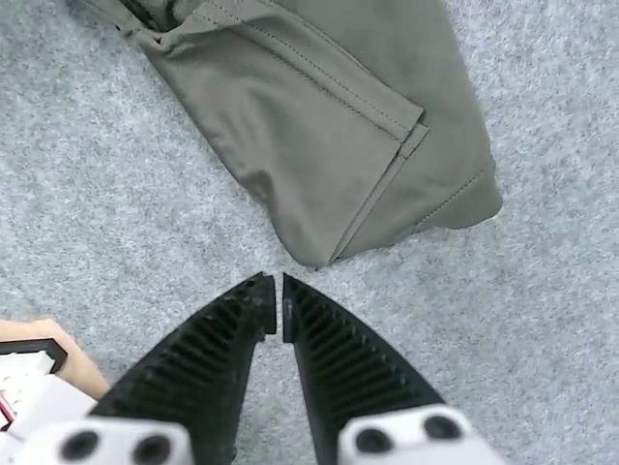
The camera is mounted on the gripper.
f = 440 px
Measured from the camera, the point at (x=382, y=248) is 253 millimeters away.
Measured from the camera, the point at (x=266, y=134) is 224 millimeters away.
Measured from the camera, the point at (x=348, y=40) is 213 millimeters away.
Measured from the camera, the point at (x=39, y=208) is 225 millimeters away.
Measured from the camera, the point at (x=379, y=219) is 247 millimeters away.
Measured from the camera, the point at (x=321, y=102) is 223 millimeters away.
